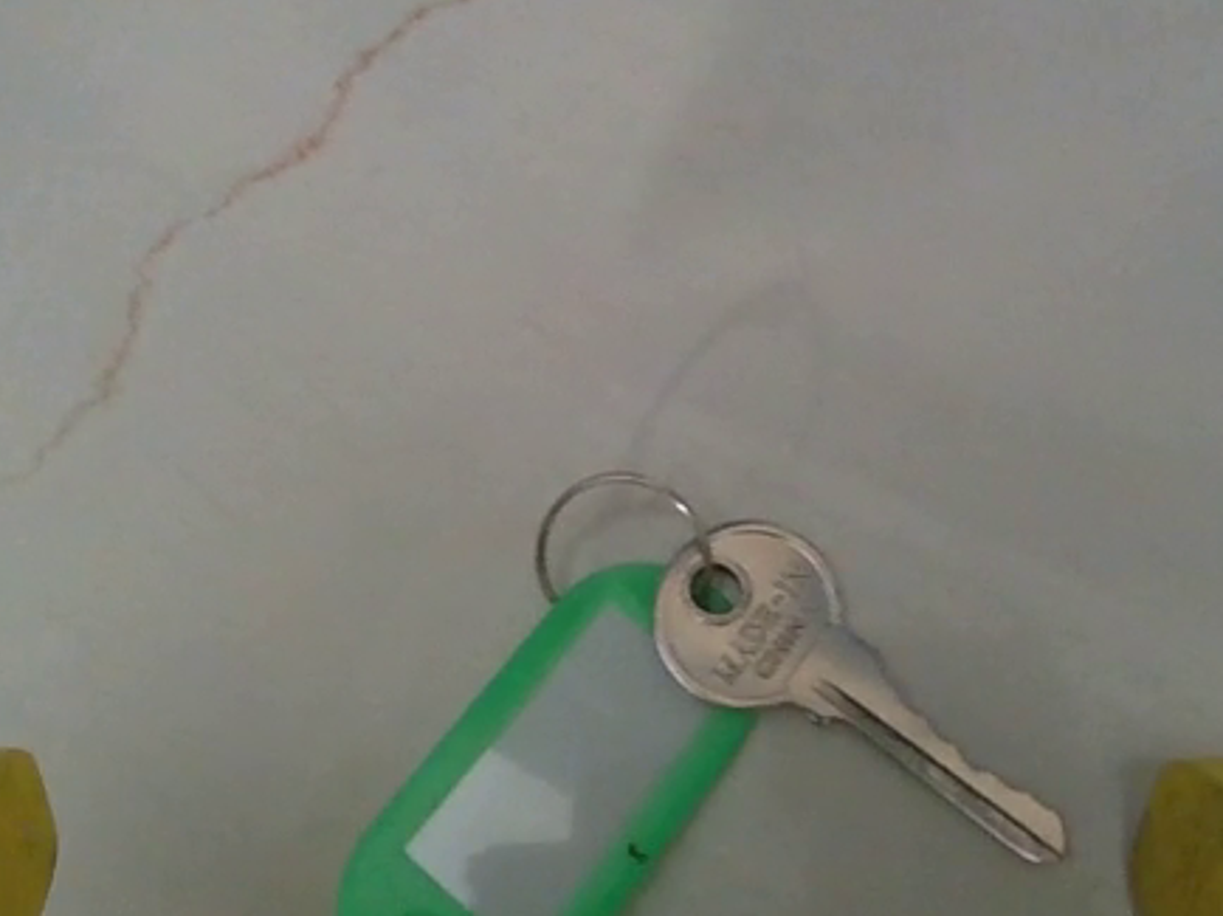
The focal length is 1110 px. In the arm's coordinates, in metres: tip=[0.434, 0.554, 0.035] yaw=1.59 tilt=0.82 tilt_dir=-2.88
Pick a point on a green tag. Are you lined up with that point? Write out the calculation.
Green tag: at (545, 807)
Going straight down, the gripper lands at: (622, 807)
Error right in the image ≈ -0.008 m
Error up in the image ≈ 0.000 m
Image right, in the arm's axes = (cos(yaw), sin(yaw)) = (cos(1.59), sin(1.59)) = (-0.019, 1.000)
Image up, in the arm's axes = (-sin(yaw), cos(yaw)) = (-1.000, -0.019)
Move = error right * image right + error up * image up = -0.008 * (-0.019, 1.000) + 0.000 * (-1.000, -0.019) = (0.000, -0.008) m
New position = tip + move = (0.434, 0.554) + (0.000, -0.008) = (0.434, 0.546) m
Length of the move = sqrt(0.000^2 + (-0.008)^2) = 0.008 m
Lined up (within 0.02 m)? 0.008 < 0.02, so yes
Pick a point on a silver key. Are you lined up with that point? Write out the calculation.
Silver key: at (750, 632)
Going straight down, the gripper lands at: (622, 807)
Error right in the image ≈ 0.012 m
Error up in the image ≈ 0.016 m
Image right, in the arm's axes = (cos(yaw), sin(yaw)) = (cos(1.59), sin(1.59)) = (-0.019, 1.000)
Image up, in the arm's axes = (-sin(yaw), cos(yaw)) = (-1.000, -0.019)
Move = error right * image right + error up * image up = 0.012 * (-0.019, 1.000) + 0.016 * (-1.000, -0.019) = (-0.016, 0.012) m
New position = tip + move = (0.434, 0.554) + (-0.016, 0.012) = (0.418, 0.566) m
Length of the move = sqrt((-0.016)^2 + 0.012^2) = 0.02000 m
Lined up (within 0.02 m)? 0.02000 >= 0.02, so no
